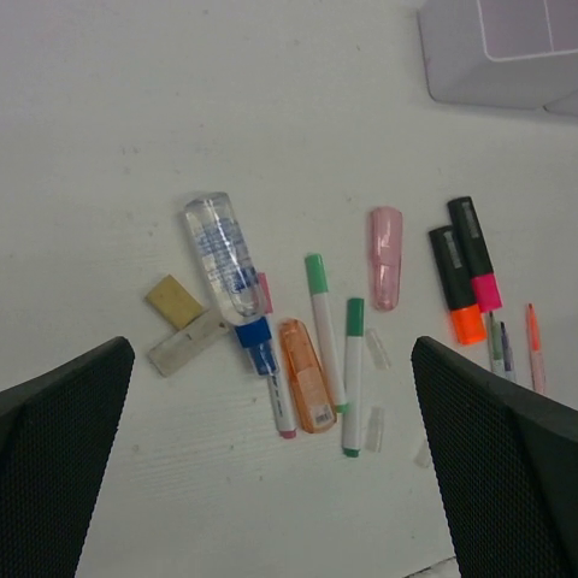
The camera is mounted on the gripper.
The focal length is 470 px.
Please, the length of the tan block @ (175, 300)?
Answer:
3.4 cm
Can you tell how far the tan block @ (175, 300) is from the camera?
Answer:
31.3 cm
What's the minimum gripper opening that fits around the tan block @ (175, 300)?
Answer:
2.3 cm
Please work out how wide the pink eraser @ (384, 271) is.
Answer:
2.7 cm
Report the longest visible dimension of the pink eraser @ (384, 271).
Answer:
8.5 cm
